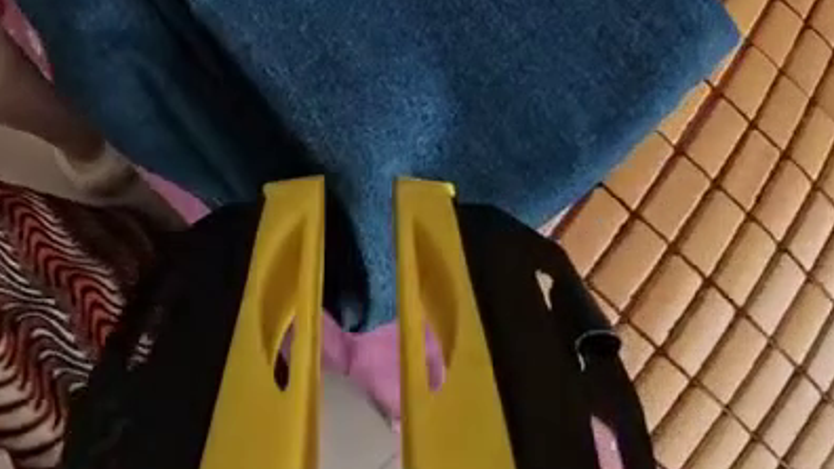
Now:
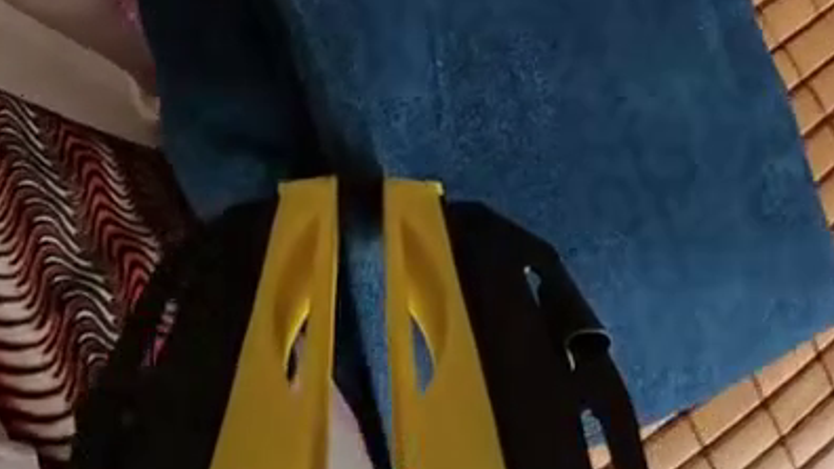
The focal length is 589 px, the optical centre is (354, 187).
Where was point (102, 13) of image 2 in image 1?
[5, 82]
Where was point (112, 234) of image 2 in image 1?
[58, 267]
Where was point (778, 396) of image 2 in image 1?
[725, 173]
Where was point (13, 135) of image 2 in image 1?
out of view
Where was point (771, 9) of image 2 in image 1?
out of view
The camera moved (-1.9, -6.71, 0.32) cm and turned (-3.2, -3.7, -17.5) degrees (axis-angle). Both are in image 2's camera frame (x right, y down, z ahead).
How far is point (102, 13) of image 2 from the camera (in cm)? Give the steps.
In image 1: (5, 82)
Lens distortion: too large to triangulate
Depth: about 55.4 cm
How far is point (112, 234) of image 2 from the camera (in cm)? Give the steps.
In image 1: (58, 267)
Lens distortion: too large to triangulate
Depth: about 42.1 cm
